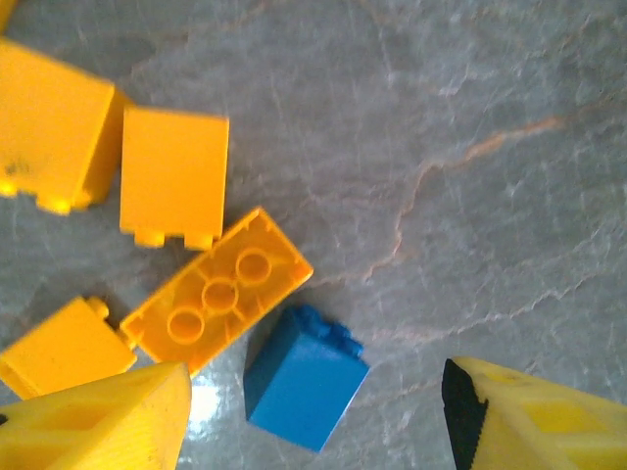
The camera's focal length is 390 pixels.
Operator: A curtain drawn sideways across the camera's view hides the blue lego near (x=304, y=379) sooner than the yellow block near (x=174, y=151). Was it drawn from the right or left?
Robot: Right
Operator: If the image's left-right axis were reversed, which side of the blue lego near (x=304, y=379) would the yellow block near (x=174, y=151) be on: left or right?
Robot: Right
